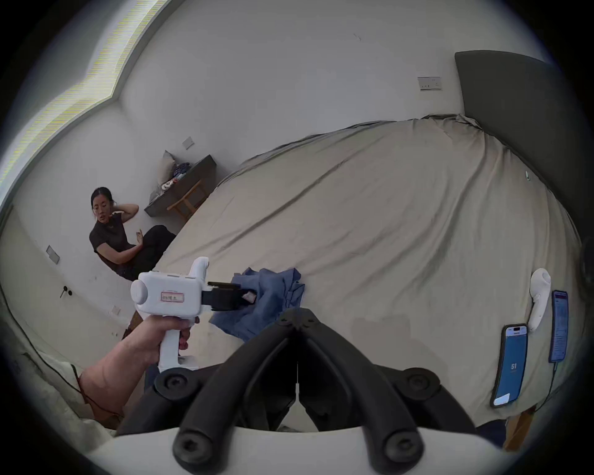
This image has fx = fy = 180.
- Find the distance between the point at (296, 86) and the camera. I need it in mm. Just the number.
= 928
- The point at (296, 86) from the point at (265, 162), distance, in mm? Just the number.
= 613
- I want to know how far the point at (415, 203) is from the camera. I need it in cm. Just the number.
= 40.2
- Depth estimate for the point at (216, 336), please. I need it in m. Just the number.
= 0.378
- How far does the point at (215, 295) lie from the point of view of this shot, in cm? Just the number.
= 25.7
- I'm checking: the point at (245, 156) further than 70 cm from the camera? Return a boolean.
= true
